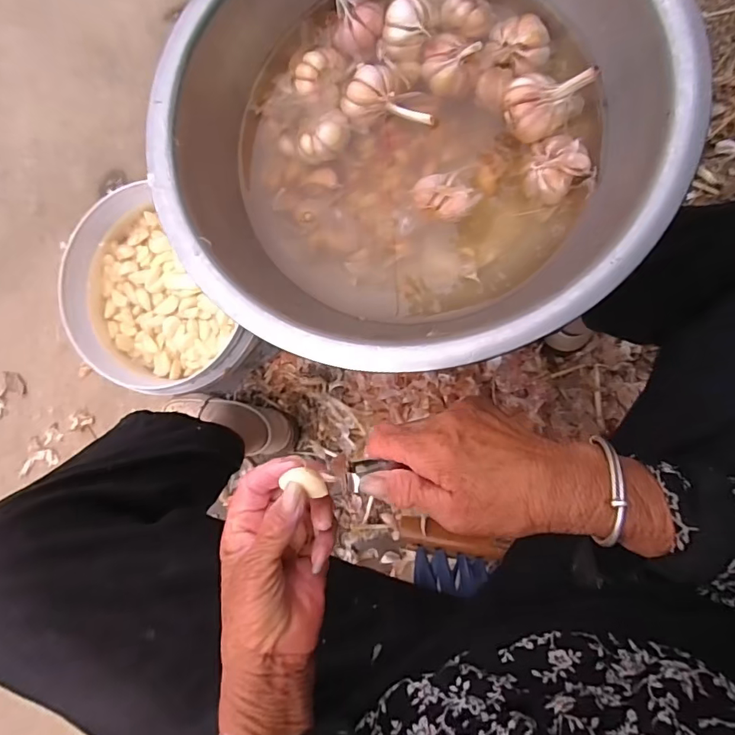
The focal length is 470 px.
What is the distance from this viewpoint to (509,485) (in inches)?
10.73

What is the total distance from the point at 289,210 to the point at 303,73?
12.1 centimetres

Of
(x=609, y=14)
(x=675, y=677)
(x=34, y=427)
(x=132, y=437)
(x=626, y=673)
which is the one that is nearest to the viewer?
(x=675, y=677)

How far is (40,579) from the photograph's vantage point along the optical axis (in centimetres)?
36.0

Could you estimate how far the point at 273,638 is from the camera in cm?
30.2

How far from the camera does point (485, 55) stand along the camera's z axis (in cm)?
38.7

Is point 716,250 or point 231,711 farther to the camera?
point 716,250

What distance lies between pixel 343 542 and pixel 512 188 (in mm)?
627

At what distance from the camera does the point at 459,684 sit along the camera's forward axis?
0.304 metres

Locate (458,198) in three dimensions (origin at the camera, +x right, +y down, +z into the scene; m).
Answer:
(0.077, -0.145, 0.390)

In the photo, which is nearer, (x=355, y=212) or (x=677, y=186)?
(x=677, y=186)

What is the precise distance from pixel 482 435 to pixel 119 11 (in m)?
1.105

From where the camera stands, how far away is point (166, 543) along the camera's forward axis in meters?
0.437

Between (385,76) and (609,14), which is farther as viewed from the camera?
(385,76)

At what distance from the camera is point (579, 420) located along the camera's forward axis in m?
0.710

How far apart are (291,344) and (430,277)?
0.153 m

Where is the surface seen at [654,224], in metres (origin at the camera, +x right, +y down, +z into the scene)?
(0.176, -0.089, 0.282)

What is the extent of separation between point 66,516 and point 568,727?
1.254 feet

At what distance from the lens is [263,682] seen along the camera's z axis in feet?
0.988

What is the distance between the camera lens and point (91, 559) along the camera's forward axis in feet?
1.273

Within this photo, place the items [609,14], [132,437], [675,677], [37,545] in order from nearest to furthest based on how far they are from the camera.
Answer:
[675,677] → [609,14] → [37,545] → [132,437]

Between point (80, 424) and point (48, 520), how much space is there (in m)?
0.558

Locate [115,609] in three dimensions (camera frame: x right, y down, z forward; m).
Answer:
(-0.193, 0.183, 0.379)
